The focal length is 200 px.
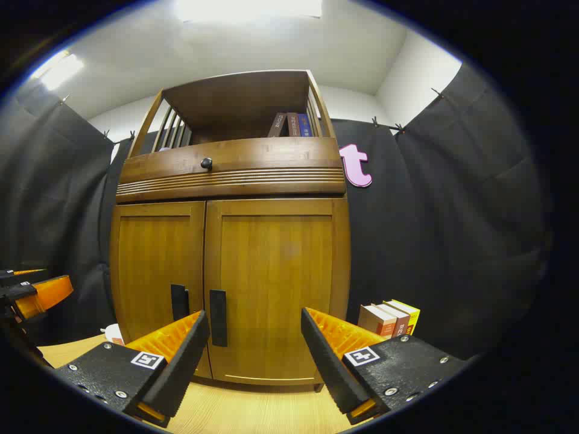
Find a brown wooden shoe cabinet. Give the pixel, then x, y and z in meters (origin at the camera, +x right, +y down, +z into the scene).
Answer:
[233,175], at (-0.115, -0.100, 0.380)

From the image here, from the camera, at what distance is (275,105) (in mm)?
721

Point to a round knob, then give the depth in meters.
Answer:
(206, 163), 0.371 meters

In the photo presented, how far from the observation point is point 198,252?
1.141ft

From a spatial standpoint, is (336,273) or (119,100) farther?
(119,100)

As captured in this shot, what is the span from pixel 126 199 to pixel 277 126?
0.591m

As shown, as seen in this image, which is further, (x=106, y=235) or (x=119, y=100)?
(x=119, y=100)

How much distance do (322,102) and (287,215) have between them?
1.349 feet

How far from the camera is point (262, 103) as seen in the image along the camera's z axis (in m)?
0.709

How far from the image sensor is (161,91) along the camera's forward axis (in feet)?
1.656

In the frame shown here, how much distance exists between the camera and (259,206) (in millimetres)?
363

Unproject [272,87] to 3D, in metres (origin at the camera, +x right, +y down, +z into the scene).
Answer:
(-0.033, -0.581, 0.603)

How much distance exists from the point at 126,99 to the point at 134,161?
2.556 metres

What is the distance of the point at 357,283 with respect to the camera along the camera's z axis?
889 mm

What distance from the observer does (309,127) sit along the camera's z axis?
0.674 m

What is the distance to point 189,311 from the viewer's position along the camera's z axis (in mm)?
322

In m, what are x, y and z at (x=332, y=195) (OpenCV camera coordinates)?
(0.087, -0.048, 0.381)

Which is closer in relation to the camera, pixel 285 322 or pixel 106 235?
pixel 285 322

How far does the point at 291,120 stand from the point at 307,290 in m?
0.676
